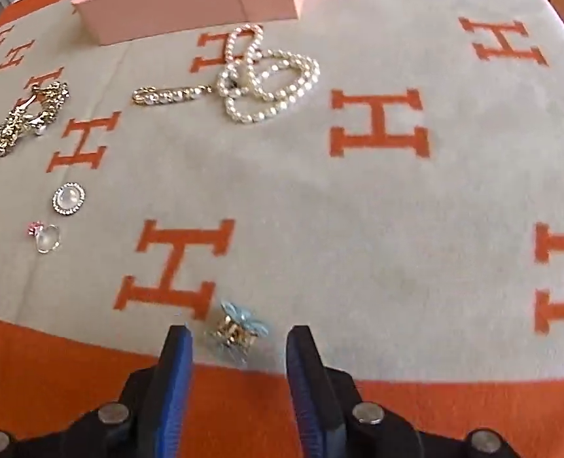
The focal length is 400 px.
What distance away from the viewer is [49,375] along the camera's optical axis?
0.503 feet

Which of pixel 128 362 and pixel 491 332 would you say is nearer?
pixel 491 332

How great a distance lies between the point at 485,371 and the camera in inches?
4.86

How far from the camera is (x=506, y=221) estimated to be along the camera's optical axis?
148 millimetres

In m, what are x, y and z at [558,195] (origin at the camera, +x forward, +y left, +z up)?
(0.147, -0.124, 0.015)

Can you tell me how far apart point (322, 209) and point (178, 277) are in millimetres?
67

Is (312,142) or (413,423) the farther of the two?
(312,142)

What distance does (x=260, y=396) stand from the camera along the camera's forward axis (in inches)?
5.34

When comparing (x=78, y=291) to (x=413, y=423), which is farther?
(x=78, y=291)

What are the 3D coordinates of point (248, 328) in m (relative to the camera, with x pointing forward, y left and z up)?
(0.149, 0.012, -0.038)

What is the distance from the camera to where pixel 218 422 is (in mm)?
133

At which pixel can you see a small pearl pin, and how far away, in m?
[169, 95], 0.221 m

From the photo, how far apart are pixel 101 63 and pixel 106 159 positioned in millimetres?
112

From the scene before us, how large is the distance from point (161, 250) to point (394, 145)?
0.380ft

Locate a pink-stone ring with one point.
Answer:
(46, 237)

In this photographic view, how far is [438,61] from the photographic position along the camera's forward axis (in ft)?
0.647

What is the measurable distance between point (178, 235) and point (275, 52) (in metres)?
0.126

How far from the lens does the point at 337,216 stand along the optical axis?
0.540 feet

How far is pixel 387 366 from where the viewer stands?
13.2 centimetres

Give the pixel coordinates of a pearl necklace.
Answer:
(270,77)

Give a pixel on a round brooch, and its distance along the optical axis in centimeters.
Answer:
[69,198], 19.7 centimeters
